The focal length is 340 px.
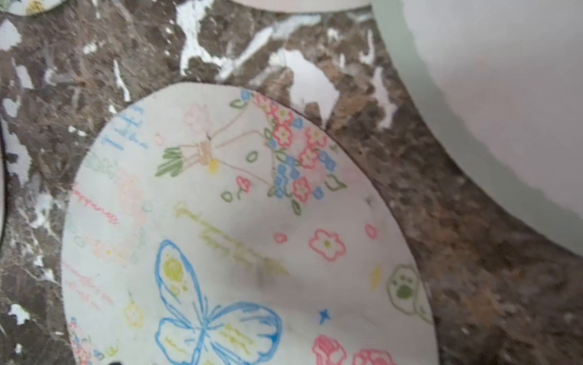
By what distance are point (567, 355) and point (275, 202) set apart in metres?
0.088

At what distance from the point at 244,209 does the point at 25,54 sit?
0.446 feet

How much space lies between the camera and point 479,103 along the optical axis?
0.087 meters

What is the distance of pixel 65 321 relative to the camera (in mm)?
186

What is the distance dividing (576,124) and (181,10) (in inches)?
4.84

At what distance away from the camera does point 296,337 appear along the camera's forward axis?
125 millimetres

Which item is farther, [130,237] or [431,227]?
[130,237]

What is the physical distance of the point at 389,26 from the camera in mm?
90

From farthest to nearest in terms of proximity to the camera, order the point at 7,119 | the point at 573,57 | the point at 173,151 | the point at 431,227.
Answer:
1. the point at 7,119
2. the point at 173,151
3. the point at 431,227
4. the point at 573,57

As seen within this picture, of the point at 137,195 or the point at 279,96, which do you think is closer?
the point at 279,96

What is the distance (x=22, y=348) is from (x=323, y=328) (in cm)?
19.5

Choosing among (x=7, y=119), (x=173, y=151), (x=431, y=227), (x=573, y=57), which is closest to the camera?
(x=573, y=57)

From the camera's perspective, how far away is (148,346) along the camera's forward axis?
15.9cm

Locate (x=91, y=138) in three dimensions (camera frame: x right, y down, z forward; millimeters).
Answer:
(-90, -19, 152)

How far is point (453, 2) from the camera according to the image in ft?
0.276

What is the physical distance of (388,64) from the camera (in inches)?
3.73

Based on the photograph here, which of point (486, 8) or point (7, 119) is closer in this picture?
point (486, 8)

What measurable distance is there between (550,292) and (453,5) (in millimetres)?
72

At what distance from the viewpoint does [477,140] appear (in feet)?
0.291

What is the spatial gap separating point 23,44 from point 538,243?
0.723ft

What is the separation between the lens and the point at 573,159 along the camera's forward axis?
0.268ft

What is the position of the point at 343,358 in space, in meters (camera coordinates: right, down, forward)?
(0.017, 0.053, 0.119)

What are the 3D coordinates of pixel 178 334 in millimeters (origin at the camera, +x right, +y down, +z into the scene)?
(-47, 59, 150)
